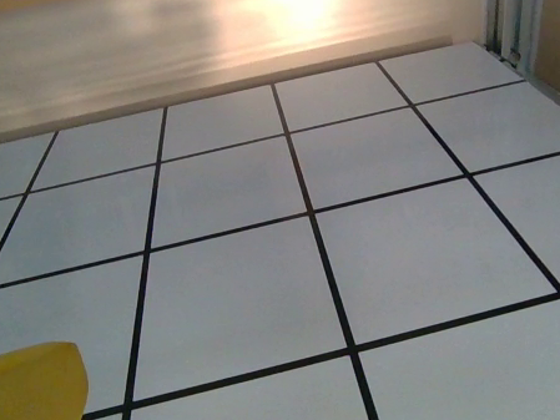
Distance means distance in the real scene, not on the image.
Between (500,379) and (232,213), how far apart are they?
0.181 metres

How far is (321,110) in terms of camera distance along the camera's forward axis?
0.400m

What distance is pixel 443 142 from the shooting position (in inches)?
13.12

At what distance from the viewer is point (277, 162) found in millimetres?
351

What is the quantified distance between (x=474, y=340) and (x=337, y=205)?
0.392ft

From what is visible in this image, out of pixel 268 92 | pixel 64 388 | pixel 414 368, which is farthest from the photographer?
pixel 268 92

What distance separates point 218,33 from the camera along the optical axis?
0.458 metres

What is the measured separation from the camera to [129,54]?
1.506 ft

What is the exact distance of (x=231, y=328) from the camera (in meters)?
0.243

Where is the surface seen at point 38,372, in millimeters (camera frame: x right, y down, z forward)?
(-40, 27, 85)

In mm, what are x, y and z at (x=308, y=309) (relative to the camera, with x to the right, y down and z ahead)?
(14, 48, 243)

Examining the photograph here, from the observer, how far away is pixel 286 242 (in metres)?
0.284

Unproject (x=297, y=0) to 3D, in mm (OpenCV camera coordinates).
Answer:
(16, -196, 450)

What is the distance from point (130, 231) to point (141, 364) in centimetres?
10.5

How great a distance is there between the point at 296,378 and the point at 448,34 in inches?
15.89

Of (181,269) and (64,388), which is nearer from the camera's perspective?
(64,388)

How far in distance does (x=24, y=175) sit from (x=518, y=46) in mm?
463

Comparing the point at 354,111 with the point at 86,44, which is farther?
the point at 86,44

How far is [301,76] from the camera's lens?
48.5 cm

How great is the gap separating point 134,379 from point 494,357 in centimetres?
15.9

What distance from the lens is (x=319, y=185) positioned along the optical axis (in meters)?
0.320

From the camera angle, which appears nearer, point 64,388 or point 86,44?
point 64,388

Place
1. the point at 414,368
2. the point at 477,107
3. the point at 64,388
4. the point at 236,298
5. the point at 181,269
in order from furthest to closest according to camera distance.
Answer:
the point at 477,107
the point at 181,269
the point at 236,298
the point at 414,368
the point at 64,388
